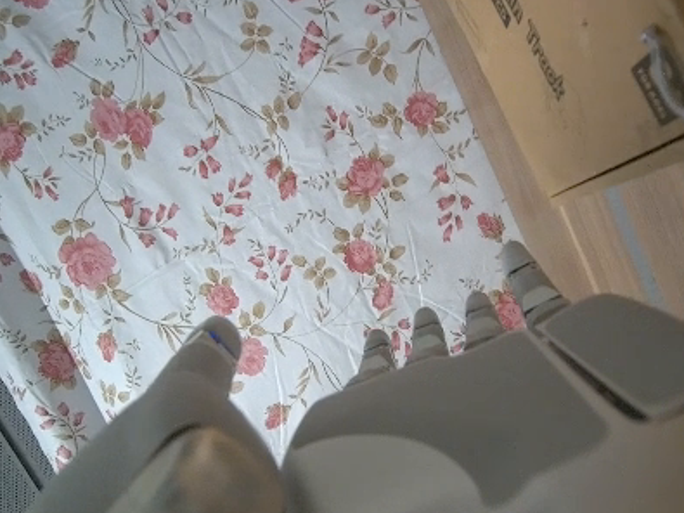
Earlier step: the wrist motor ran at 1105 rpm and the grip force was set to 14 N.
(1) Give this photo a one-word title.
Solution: Roses
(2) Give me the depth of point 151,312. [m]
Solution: Around 0.625m
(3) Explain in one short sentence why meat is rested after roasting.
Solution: Resting lets the juices settle back through the meat so it stays moist when cut.
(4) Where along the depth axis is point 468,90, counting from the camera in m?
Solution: Around 0.502m
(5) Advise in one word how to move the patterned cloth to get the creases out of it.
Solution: Smooth
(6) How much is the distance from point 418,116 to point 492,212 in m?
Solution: Around 0.168m
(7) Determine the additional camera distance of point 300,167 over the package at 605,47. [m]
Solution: Around 0.450m
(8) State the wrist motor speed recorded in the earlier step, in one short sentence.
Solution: The wrist motor ran at 1105 rpm.
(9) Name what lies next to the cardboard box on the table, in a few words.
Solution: A floral cloth
